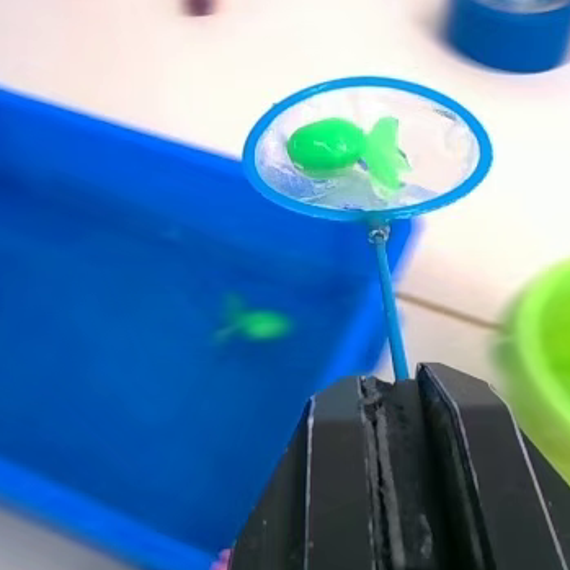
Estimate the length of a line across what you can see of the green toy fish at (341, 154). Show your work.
True size ≈ 3.6 cm
Endpoints: (289, 156), (400, 153)
Size in pixels = sqrt((400 - 289)^2 + (156 - 153)^2) = 111 px
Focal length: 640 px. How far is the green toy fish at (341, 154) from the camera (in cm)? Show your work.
Depth = focal length * true size / size in pixels = 640 * 3.6 / 111 = 20.8 cm
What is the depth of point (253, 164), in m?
0.212
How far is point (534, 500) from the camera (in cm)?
6.4
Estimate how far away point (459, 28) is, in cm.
51.9
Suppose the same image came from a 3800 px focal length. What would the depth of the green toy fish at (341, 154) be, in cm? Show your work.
Depth = focal length * true size / size in pixels = 3800 * 3.6 / 111 = 123.2 cm
